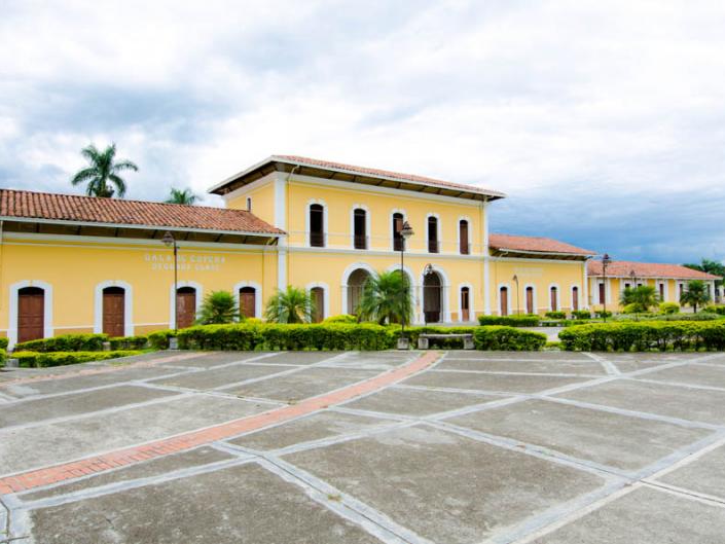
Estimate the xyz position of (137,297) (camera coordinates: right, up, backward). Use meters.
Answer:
(-8.38, -0.95, -18.25)

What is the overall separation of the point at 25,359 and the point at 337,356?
8515 mm

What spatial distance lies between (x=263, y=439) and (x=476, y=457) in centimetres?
232

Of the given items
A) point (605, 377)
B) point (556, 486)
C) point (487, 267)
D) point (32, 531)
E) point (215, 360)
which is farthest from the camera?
point (487, 267)

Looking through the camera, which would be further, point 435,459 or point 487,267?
point 487,267

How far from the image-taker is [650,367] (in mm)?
10348

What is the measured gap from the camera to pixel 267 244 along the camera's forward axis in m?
21.4

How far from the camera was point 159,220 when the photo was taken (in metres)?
18.5

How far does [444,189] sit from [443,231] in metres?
2.34

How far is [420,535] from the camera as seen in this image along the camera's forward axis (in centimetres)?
334

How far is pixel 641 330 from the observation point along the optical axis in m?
13.1

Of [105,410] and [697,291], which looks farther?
[697,291]

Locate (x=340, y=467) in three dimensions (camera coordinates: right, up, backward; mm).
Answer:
(-203, -1830, -4605)

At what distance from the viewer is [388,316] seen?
688 inches

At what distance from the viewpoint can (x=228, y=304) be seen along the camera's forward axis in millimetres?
17063

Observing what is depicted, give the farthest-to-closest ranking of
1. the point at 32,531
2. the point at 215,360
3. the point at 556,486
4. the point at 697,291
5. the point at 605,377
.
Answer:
the point at 697,291 > the point at 215,360 > the point at 605,377 > the point at 556,486 > the point at 32,531

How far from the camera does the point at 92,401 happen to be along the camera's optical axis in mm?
7655

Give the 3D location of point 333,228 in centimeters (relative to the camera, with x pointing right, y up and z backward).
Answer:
(-138, 208, -2359)

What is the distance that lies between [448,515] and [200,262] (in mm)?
17527

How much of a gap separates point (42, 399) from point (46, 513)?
198 inches

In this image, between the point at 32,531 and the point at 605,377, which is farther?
the point at 605,377

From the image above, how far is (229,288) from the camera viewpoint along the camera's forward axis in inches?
795

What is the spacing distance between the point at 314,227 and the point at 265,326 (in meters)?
9.51
